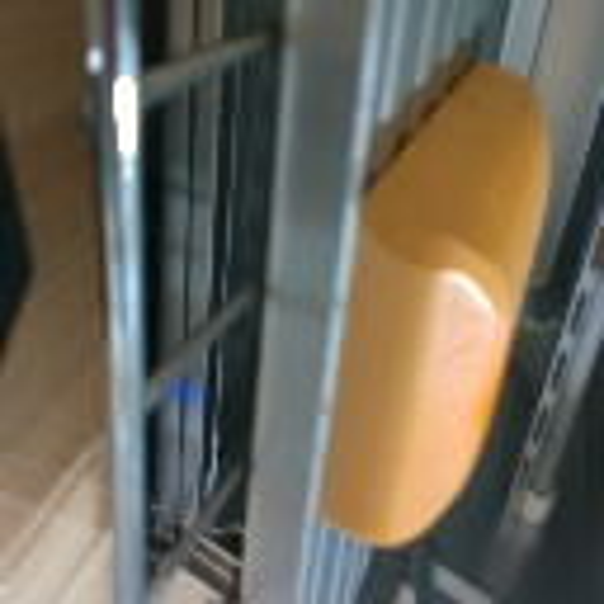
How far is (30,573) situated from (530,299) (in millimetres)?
324

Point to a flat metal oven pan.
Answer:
(309, 332)

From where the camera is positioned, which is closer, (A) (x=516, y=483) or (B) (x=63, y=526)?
(B) (x=63, y=526)

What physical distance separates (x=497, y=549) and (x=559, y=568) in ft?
0.096

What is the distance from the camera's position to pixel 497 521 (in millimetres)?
300

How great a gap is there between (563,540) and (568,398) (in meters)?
0.058

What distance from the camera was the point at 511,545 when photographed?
0.292 metres

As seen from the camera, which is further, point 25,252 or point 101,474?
point 101,474

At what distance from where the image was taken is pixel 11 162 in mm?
159

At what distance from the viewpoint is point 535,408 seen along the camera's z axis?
0.291 meters

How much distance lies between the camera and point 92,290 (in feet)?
0.671

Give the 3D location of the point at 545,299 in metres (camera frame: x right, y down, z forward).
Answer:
(0.165, 0.000, 0.399)

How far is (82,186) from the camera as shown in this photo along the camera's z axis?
0.615 feet

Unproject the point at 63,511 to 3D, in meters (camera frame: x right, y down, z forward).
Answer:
(-0.089, 0.059, 0.220)

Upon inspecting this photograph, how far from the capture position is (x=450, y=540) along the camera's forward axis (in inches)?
11.35

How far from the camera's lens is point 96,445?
22.9 centimetres

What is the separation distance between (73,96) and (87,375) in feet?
0.254

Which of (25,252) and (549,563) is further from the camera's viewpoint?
(549,563)
